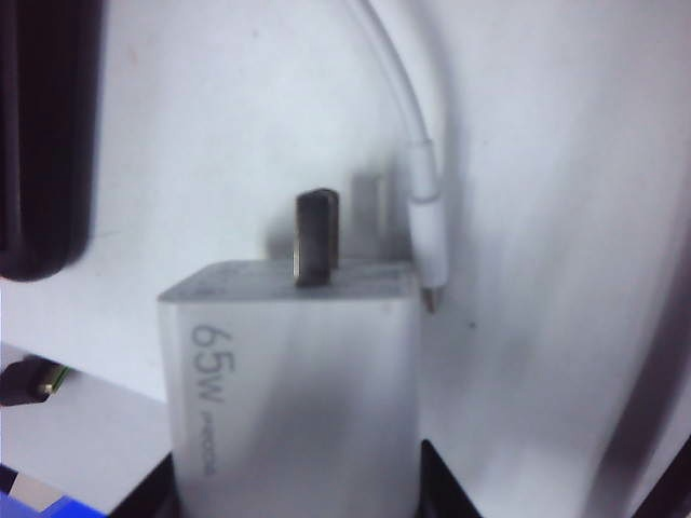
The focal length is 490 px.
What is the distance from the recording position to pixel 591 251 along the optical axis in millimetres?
94

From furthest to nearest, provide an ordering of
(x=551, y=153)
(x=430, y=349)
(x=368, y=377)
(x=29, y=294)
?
(x=29, y=294) > (x=430, y=349) > (x=551, y=153) > (x=368, y=377)

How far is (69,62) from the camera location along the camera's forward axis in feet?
0.38

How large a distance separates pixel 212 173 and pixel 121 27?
3.7 centimetres

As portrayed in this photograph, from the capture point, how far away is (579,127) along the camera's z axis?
0.291ft

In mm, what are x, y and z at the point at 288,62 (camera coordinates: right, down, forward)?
(-13, -40, 101)

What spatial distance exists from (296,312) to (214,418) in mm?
20

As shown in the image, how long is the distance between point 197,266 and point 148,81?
0.04m

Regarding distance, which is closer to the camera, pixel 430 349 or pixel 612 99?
pixel 612 99

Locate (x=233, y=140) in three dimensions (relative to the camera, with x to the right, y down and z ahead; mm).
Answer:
(-26, -26, 110)

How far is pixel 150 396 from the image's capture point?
145 millimetres

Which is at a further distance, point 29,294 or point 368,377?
point 29,294

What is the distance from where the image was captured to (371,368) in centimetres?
7.0

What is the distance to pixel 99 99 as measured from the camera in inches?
4.62

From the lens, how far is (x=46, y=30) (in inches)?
4.30

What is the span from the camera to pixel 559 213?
0.09 m

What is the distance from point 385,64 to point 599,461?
0.10m
